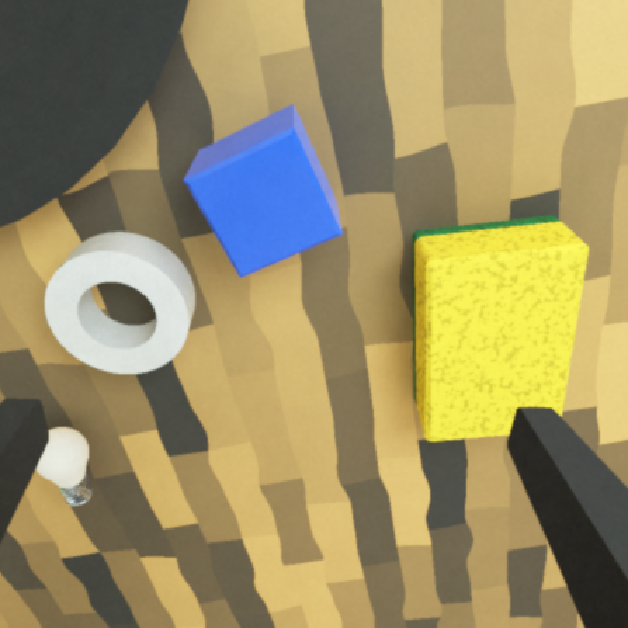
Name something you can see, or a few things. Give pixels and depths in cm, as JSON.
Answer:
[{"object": "sponge", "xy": [492, 322], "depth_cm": 22.1}, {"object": "block", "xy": [264, 193], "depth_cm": 18.3}, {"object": "bulb", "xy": [66, 464], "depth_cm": 26.3}]

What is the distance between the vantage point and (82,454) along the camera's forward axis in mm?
269

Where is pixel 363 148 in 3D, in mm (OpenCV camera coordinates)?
(18, -62, 216)

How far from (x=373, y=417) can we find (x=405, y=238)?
96 millimetres

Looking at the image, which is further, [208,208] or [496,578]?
[496,578]

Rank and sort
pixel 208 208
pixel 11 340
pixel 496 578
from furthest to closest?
pixel 496 578 > pixel 11 340 > pixel 208 208

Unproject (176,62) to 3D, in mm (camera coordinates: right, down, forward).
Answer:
(-48, -88, 198)

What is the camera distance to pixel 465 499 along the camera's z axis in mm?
315

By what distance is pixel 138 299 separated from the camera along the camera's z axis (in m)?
0.246

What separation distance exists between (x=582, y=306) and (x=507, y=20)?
123 mm

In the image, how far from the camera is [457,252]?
0.212 m

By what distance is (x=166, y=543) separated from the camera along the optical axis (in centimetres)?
32.8

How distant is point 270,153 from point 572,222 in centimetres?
13.1

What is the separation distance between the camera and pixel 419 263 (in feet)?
0.731

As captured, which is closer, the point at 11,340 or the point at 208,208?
the point at 208,208

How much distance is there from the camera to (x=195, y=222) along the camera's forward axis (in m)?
0.229

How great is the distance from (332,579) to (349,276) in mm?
207

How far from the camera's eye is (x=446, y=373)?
233 mm
